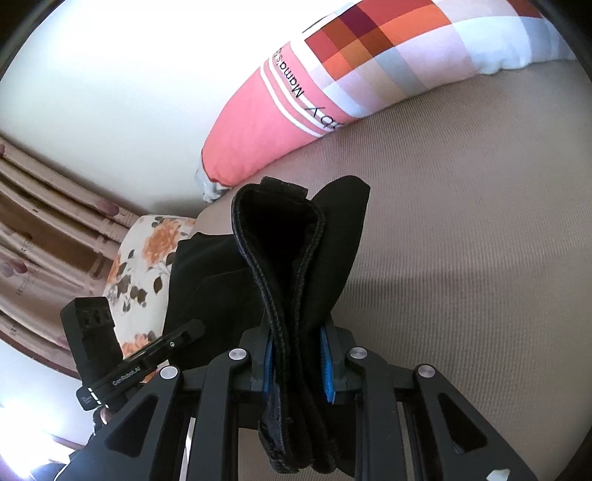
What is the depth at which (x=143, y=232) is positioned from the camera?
745 millimetres

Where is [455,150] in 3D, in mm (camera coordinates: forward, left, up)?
(167, -159, 99)

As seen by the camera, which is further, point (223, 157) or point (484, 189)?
point (223, 157)

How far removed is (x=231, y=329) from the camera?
0.699ft

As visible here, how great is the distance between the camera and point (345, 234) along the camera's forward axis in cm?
11.1

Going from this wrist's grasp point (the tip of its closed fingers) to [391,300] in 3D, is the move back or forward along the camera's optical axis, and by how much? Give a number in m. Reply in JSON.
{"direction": "forward", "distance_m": 0.045}

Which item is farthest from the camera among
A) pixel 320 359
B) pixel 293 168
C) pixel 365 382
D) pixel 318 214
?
pixel 293 168

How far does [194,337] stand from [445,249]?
239 mm

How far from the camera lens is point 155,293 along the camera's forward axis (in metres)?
0.613

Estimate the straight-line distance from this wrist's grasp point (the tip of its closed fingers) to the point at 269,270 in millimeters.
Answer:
45

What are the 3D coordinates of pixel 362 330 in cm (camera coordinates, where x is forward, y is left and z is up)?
(18.3, -5.9, -6.9)

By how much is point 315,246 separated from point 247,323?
5.08 inches

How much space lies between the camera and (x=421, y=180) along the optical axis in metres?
0.190

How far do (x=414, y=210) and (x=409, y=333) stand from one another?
4.26 inches

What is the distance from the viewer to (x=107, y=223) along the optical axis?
0.801 m

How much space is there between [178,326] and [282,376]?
0.613 feet

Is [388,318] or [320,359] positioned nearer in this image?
[320,359]

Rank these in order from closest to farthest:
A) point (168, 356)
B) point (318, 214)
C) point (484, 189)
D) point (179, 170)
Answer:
point (318, 214), point (484, 189), point (168, 356), point (179, 170)

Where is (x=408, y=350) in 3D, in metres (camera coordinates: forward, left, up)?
(0.147, -0.087, -0.076)

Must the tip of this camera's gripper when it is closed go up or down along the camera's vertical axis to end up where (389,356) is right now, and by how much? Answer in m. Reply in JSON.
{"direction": "down", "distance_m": 0.047}

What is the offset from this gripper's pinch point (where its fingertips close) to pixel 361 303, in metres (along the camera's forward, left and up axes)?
(0.065, -0.059, -0.011)

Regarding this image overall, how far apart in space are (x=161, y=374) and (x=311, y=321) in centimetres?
6.6

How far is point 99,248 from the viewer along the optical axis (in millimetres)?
761

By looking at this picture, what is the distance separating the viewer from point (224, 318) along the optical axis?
0.712 feet

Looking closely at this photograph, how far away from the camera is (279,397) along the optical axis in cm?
7.5

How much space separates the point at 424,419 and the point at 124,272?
0.913 m

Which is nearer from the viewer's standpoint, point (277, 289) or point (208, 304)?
point (277, 289)
